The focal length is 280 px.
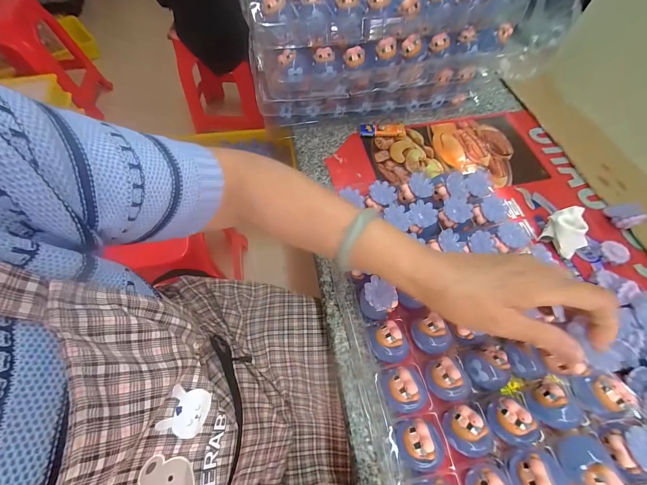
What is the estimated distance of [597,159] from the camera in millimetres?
495

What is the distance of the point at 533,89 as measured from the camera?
0.58m

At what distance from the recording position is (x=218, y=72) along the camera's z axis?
134.6 cm

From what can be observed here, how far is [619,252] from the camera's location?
380mm

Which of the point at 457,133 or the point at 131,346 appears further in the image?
the point at 457,133

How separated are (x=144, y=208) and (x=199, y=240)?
0.69 metres

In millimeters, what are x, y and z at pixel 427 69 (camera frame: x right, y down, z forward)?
(162, -270, 441)

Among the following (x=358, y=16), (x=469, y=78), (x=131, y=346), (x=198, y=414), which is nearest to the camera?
(x=131, y=346)

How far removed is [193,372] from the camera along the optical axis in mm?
222

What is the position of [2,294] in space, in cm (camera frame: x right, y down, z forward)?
(-16.2, 2.6, 14.2)

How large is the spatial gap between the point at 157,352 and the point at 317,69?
0.40 metres

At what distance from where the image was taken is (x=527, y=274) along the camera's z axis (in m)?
0.20

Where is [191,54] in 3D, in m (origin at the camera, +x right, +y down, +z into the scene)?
(-0.591, -0.844, 1.270)

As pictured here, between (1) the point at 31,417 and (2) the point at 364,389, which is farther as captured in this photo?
(2) the point at 364,389

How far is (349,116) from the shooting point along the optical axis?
0.50m

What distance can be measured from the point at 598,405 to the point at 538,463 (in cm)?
9.0

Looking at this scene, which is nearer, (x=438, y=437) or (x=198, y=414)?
(x=198, y=414)

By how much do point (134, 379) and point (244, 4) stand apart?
1.557 ft

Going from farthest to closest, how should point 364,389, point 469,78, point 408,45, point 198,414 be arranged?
point 469,78 → point 408,45 → point 364,389 → point 198,414

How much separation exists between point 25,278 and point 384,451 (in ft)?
1.05

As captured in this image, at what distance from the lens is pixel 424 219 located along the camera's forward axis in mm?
362

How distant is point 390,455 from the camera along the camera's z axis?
0.925ft
